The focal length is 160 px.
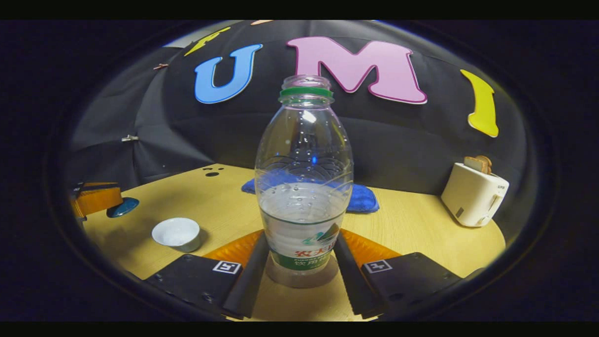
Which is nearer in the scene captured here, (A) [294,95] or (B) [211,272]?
(B) [211,272]

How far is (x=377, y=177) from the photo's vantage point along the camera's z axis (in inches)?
19.75

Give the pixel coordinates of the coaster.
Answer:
(302, 278)

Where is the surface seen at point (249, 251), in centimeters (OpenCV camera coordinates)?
(-3.6, 6.7, 9.9)

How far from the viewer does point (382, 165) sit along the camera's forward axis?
0.48 meters

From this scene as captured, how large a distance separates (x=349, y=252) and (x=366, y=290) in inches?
1.63

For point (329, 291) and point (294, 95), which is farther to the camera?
point (329, 291)

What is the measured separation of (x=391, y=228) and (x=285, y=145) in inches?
12.38

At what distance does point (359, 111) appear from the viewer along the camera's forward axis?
0.44 m

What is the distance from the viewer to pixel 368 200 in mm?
335

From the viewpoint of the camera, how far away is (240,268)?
0.07 meters

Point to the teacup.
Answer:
[176, 233]

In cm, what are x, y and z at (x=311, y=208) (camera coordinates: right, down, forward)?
(0.7, 2.6, 9.2)

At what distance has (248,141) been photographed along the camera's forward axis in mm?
605

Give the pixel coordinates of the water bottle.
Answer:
(304, 181)

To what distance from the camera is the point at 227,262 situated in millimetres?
72

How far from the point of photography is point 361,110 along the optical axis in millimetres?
433

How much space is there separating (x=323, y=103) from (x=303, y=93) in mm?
14

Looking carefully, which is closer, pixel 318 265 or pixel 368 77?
pixel 318 265

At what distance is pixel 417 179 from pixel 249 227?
546 mm
